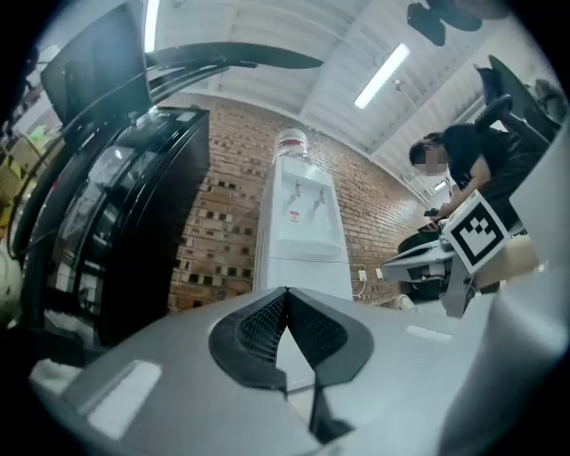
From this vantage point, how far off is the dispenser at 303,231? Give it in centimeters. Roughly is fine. 46 centimeters
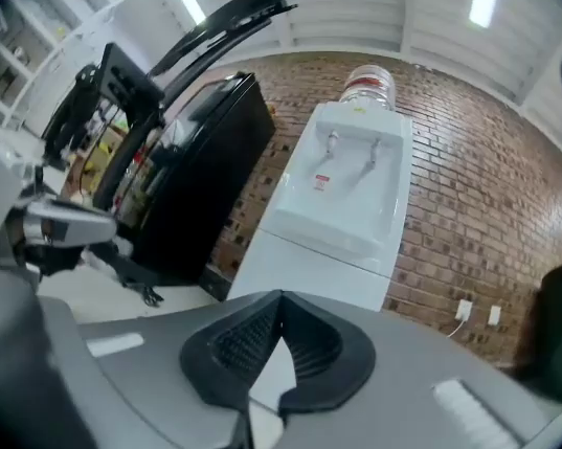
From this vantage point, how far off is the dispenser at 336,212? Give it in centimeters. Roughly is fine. 34 centimeters
